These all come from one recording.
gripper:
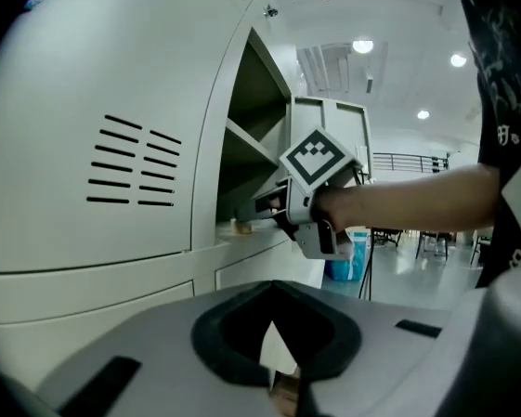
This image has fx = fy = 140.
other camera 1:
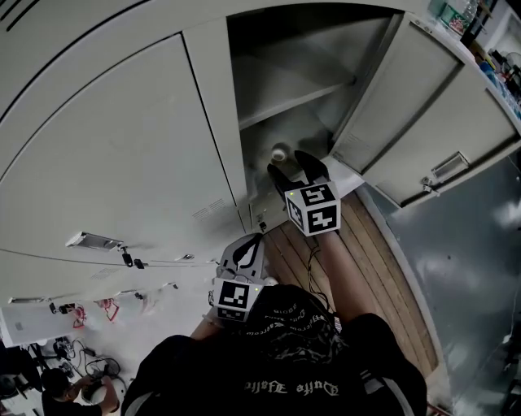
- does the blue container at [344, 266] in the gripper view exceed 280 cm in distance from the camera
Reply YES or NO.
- NO.
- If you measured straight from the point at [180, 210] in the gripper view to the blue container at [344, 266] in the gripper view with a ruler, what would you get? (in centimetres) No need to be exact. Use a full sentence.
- The actual distance between the point at [180, 210] in the gripper view and the blue container at [344, 266] in the gripper view is close to 160 cm.
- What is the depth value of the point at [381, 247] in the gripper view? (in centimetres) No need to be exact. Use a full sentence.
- The estimated depth of the point at [381, 247] in the gripper view from the camera is 265 cm.
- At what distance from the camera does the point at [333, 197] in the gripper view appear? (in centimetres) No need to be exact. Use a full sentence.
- Seen from the camera, the point at [333, 197] in the gripper view lies at a depth of 16 cm.
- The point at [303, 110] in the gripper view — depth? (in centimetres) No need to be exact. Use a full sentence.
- The estimated depth of the point at [303, 110] in the gripper view from the camera is 38 cm.
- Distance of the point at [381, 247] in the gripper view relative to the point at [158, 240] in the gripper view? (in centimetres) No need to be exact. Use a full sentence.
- In the real scene, the point at [158, 240] in the gripper view and the point at [381, 247] in the gripper view are separated by 408 cm, point to point.
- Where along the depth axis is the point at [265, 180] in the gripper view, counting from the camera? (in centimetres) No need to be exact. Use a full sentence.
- The estimated depth of the point at [265, 180] in the gripper view from the camera is 46 cm.
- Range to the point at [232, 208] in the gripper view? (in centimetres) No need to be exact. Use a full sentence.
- Along the camera's viewing axis, the point at [232, 208] in the gripper view is 53 cm out.
